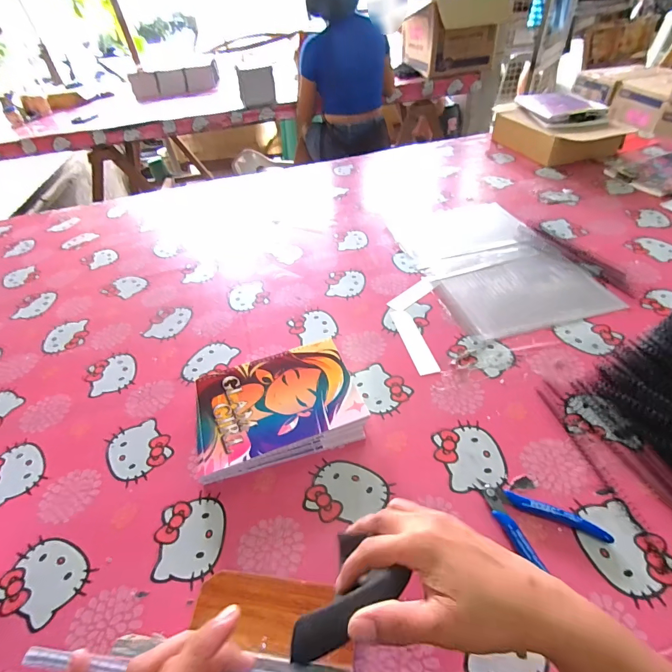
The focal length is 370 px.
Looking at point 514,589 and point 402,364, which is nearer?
point 514,589

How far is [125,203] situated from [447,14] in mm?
1649

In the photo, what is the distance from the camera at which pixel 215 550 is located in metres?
0.38

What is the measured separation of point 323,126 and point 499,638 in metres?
1.83

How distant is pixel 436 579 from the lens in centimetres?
22.0

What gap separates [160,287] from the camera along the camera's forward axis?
72.2 cm

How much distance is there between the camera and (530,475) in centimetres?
40.5

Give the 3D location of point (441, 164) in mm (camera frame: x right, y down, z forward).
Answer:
(306, -498, 1077)

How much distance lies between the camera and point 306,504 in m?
0.40

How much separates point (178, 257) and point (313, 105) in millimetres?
1234

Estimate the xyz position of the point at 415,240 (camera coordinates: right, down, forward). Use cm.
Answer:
(16.5, -19.9, 76.8)

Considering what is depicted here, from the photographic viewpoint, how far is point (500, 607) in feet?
0.69

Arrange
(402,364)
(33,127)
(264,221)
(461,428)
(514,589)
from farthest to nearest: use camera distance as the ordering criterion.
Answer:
(33,127)
(264,221)
(402,364)
(461,428)
(514,589)

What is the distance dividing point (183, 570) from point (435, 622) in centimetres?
27.3

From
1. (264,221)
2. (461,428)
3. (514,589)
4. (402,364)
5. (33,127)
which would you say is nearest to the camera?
(514,589)

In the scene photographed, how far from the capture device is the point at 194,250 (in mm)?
828

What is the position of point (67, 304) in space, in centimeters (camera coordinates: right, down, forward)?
(-51.8, -6.1, 70.6)

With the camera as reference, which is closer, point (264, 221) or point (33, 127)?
point (264, 221)

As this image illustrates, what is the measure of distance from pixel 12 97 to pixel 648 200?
2.77 m

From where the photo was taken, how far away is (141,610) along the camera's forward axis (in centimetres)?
34.8

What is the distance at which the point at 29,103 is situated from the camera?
196.4 centimetres

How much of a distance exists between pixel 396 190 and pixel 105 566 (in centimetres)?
95.1

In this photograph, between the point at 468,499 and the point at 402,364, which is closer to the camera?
the point at 468,499
